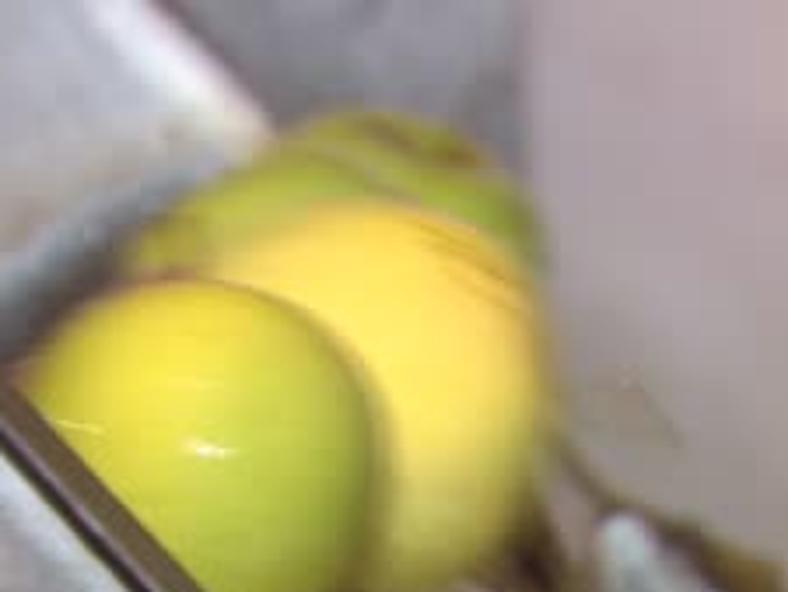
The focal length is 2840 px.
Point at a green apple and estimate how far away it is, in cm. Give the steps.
Pixel: (337, 180)
Endpoints: (124, 250), (502, 169)
Size in pixels = √((502 - 124)² + (250 - 169)²) = 387 px
Real size ≈ 6.8 cm
Depth = focal length · real size / size in pixels = 2840 · 6.8 / 387 = 49.9 cm
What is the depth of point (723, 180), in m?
0.532
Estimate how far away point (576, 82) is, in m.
0.533
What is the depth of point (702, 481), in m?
0.545
